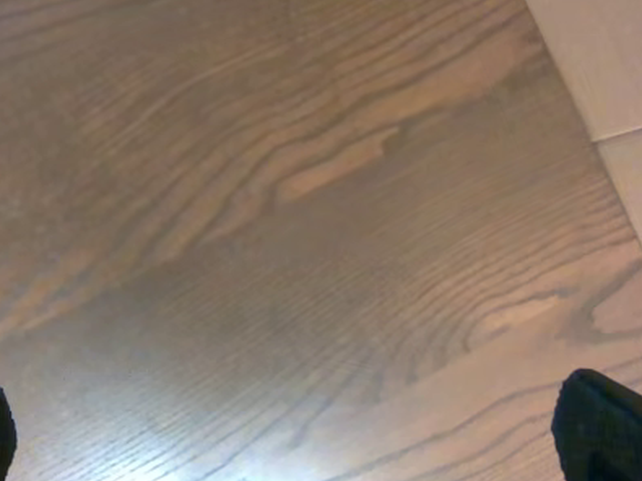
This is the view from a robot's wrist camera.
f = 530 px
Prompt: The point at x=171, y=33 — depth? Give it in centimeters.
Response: Close to 40.9 centimeters.

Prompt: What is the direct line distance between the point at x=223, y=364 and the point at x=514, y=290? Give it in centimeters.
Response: About 25.3 centimeters apart.

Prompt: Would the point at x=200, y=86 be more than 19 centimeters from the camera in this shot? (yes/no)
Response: yes

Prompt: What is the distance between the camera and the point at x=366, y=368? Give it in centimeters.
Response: About 43.9 centimeters from the camera.

